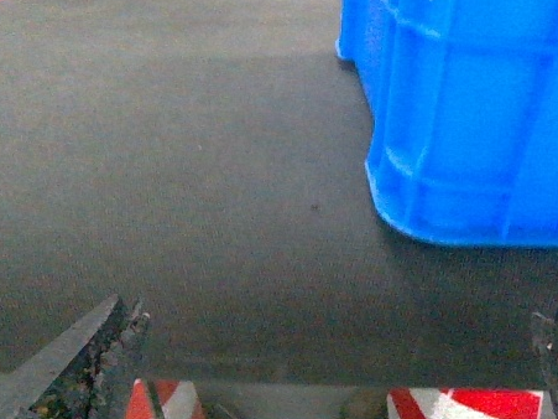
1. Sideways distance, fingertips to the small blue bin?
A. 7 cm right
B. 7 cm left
A. 7 cm right
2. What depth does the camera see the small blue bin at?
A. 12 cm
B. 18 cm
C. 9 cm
B. 18 cm
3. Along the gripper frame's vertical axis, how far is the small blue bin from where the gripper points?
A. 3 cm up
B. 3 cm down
A. 3 cm up
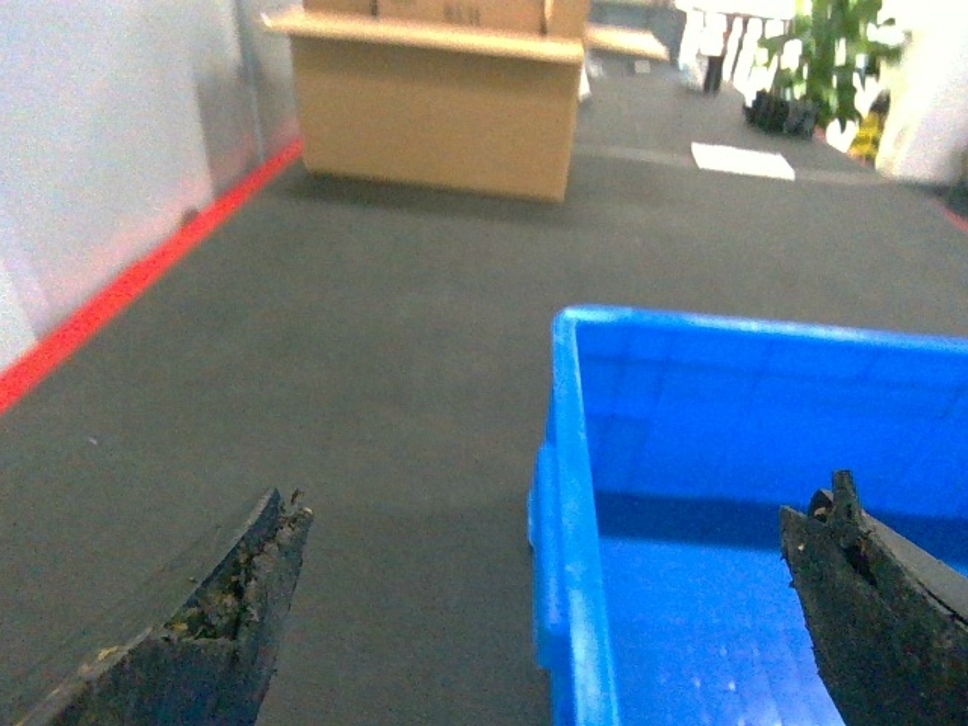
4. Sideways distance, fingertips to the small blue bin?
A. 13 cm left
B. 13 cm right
B. 13 cm right
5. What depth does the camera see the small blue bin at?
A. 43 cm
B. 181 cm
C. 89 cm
A. 43 cm
